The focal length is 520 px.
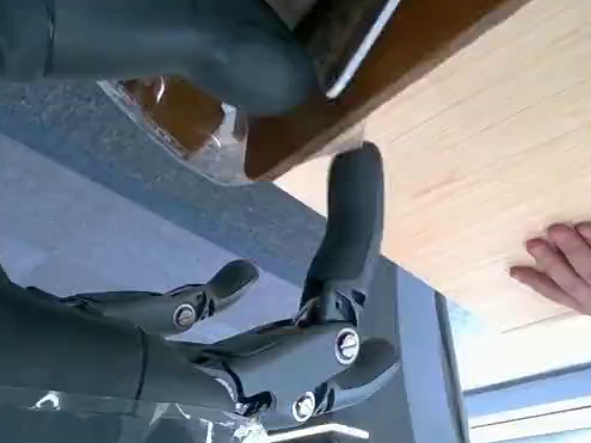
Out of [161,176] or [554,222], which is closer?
[554,222]

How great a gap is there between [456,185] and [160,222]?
1.45 m

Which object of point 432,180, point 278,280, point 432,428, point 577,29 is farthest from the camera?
point 278,280

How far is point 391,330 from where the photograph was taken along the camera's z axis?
50.57 inches

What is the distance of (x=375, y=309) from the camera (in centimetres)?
134.1

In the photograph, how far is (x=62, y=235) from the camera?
5.790 feet

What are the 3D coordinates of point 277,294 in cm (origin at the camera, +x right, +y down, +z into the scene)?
(-7.2, 29.8, 211.6)

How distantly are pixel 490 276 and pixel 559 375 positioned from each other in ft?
9.84

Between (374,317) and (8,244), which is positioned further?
(8,244)

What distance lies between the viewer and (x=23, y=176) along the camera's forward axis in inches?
59.56

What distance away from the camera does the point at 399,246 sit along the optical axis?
0.42 metres

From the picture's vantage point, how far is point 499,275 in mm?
467

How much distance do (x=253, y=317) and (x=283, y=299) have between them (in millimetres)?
226

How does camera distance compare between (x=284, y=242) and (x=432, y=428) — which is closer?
(x=432, y=428)

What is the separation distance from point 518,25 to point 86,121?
1.27 meters

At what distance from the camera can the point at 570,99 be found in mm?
296

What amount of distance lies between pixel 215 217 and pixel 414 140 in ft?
4.56

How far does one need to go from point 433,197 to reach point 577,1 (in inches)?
6.23

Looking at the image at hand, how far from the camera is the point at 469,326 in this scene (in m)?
2.41

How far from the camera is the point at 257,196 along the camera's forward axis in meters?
1.58

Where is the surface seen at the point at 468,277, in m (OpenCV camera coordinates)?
(0.159, 0.051, 0.468)

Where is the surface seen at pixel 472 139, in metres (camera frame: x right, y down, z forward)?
(0.112, -0.052, 0.322)

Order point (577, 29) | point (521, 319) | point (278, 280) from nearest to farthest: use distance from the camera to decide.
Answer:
point (577, 29) → point (521, 319) → point (278, 280)
